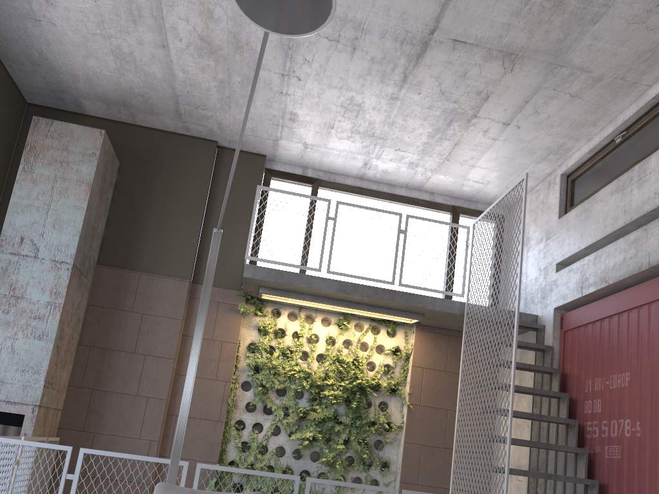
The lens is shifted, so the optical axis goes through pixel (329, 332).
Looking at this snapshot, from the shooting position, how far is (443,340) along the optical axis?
7.63 metres

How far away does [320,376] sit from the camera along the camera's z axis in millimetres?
7320

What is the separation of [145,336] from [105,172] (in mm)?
2040

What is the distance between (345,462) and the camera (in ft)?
23.9

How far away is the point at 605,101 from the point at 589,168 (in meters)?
0.93

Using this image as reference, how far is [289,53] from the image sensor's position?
5737mm

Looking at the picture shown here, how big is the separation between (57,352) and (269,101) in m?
3.72

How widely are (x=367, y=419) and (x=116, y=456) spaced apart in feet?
11.4

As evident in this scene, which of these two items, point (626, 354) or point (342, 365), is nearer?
point (626, 354)

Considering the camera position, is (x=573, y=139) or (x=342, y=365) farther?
(x=342, y=365)

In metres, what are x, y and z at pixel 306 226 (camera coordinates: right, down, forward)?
(-0.33, -1.47, 7.85)

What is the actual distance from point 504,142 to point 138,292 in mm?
4820

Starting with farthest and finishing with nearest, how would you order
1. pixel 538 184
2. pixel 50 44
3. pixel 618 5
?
pixel 538 184
pixel 50 44
pixel 618 5

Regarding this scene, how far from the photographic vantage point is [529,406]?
22.5 ft

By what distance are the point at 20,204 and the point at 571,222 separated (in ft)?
20.5

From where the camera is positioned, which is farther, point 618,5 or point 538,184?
point 538,184

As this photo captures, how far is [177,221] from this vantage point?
7302mm

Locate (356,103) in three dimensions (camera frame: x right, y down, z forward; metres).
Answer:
(0.31, -2.59, 6.40)

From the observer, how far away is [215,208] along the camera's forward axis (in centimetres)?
754

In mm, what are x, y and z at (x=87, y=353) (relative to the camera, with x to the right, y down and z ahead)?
(-2913, 259, 6804)

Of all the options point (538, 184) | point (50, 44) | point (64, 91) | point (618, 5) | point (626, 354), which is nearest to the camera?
point (618, 5)

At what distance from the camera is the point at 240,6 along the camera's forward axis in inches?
95.0

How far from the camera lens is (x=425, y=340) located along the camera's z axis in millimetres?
7585
